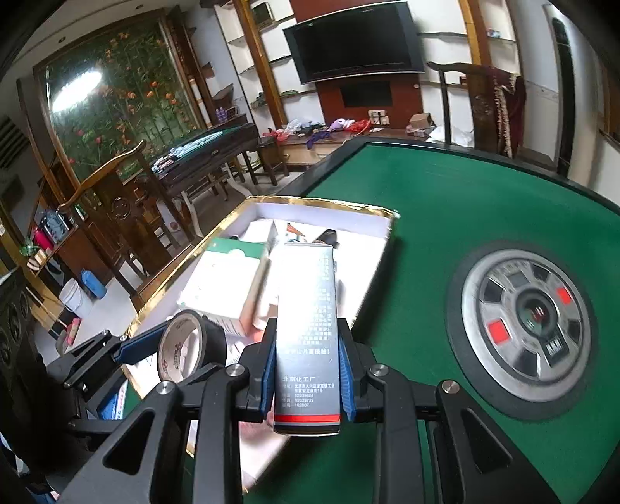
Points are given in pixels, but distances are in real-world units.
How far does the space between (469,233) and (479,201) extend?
0.320 feet

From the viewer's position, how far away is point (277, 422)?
0.269 ft

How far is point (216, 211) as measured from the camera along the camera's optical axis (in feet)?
7.259

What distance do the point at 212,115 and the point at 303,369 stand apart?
3.547 metres

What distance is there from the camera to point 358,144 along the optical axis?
1.881 feet

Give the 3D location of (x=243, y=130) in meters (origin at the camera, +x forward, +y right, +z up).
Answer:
(1.548, -0.472, 0.992)

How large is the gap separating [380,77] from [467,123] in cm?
87.3

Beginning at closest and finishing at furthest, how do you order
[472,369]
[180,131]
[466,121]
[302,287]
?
[302,287] < [472,369] < [466,121] < [180,131]

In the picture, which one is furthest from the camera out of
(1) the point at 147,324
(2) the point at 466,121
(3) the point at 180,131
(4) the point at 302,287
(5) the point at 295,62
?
(3) the point at 180,131

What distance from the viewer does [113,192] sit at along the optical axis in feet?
2.235

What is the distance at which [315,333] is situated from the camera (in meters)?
0.104

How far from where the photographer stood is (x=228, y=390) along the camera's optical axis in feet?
0.218

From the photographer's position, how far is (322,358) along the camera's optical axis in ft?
0.318

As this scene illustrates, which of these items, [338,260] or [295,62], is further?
[295,62]

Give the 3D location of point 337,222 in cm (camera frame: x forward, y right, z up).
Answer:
(32.1, 4.2, 5.6)

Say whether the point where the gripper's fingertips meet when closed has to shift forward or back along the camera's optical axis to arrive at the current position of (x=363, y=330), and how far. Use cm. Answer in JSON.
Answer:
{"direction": "forward", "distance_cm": 9.1}

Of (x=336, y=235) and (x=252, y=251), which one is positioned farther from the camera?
(x=336, y=235)

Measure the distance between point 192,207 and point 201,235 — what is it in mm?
238

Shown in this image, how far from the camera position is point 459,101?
1.337 meters

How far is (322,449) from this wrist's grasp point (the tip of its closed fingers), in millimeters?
114

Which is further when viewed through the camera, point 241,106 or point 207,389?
point 241,106

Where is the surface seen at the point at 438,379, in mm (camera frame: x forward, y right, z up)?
(165, 113, -99)

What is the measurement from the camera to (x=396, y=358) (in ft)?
0.626

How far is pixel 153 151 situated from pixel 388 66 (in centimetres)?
270.6

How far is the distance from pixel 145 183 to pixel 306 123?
71.67 inches

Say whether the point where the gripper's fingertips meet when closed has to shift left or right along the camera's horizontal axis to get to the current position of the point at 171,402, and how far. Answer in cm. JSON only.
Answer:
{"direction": "left", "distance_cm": 4.4}

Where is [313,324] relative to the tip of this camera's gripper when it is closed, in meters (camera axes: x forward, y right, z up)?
(-0.022, 0.002, 0.009)
